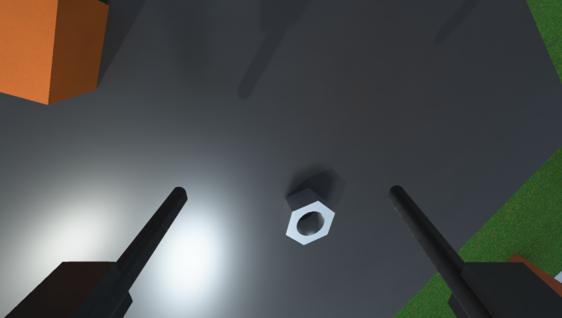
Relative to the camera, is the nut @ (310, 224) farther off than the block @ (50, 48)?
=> yep
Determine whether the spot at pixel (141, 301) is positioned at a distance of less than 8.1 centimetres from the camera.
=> nope
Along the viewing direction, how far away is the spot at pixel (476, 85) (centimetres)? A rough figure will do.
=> The spot at pixel (476, 85) sits about 21 centimetres away.
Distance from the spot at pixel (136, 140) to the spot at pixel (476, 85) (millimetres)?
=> Just about 277 millimetres.
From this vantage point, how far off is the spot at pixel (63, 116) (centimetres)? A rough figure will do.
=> It's about 13 centimetres away.
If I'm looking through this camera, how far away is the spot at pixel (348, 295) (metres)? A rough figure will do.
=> The depth is 0.28 metres.
